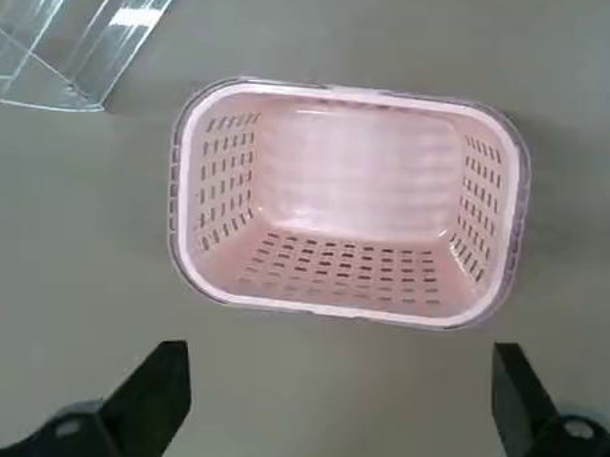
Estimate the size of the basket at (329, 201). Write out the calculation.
Physical span: about 29.6 cm
Opposite edges: (173, 183), (522, 223)
Span in the image = sqrt((522 - 173)^2 + (223 - 183)^2) = 351 px
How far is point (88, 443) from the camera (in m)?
0.093
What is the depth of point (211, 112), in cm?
44.3
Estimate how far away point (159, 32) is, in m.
0.585
